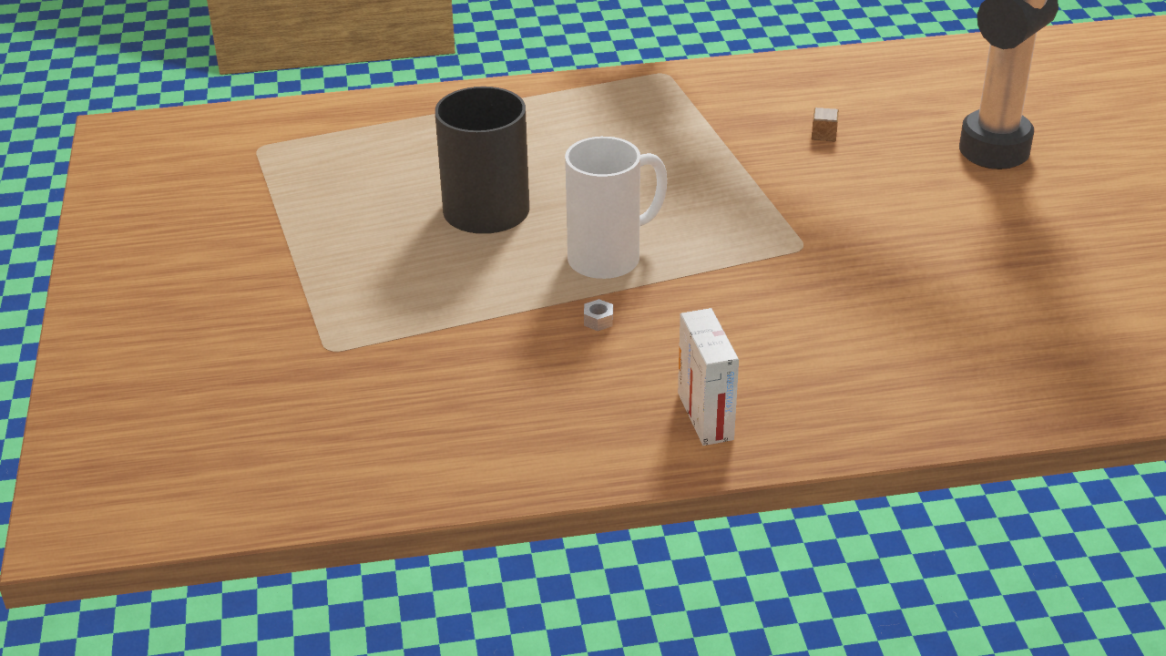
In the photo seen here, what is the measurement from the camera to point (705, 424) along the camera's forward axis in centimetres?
128.9

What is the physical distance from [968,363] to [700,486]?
0.933ft

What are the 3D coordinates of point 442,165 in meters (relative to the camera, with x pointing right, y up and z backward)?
(-0.134, 0.155, -1.527)

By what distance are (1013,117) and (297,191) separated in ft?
2.376

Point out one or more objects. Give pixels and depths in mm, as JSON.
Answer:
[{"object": "nut", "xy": [598, 314], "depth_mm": 1423}, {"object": "cube", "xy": [824, 124], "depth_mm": 1663}]

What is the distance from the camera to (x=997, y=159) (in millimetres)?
1617

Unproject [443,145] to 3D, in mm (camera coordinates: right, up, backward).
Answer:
(-132, 172, -1508)

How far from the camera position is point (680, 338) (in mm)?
1315

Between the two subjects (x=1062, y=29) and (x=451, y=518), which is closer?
(x=451, y=518)

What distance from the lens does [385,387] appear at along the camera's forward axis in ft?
4.489

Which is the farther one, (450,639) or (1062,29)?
(450,639)

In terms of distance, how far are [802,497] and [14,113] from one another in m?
2.810

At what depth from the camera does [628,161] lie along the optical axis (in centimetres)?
147.3

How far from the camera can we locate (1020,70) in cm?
157.2

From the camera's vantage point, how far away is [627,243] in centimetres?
147.3

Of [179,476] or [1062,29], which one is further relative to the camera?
[1062,29]

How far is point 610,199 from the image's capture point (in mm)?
1434

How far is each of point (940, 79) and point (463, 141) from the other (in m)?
0.594
